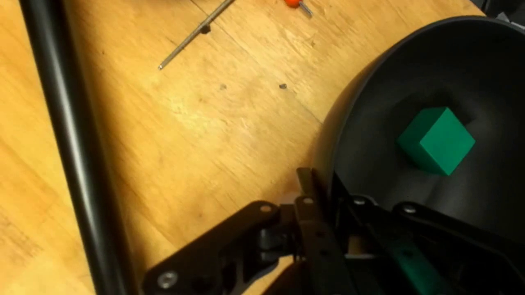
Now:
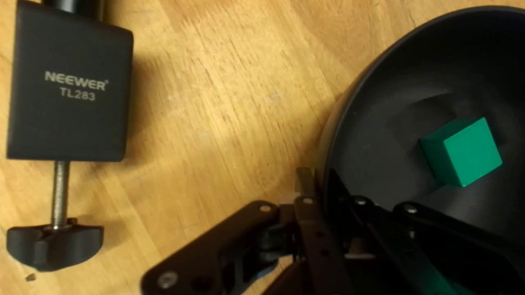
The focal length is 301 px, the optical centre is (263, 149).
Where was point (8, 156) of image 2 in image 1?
out of view
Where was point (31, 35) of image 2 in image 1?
out of view
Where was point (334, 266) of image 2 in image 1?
on the gripper
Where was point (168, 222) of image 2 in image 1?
out of view
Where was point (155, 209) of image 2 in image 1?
out of view
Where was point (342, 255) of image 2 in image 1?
on the gripper
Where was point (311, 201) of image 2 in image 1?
on the gripper
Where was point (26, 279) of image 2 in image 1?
out of view
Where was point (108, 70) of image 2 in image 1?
out of view
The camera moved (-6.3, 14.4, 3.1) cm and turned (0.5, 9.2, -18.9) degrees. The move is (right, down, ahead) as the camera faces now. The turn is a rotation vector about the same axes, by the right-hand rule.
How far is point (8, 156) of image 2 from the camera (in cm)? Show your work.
In image 1: out of view, so can't triangulate
Depth by eye ≈ 12.9 cm
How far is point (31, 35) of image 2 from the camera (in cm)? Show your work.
In image 1: out of view, so can't triangulate
Depth by eye ≈ 12.9 cm
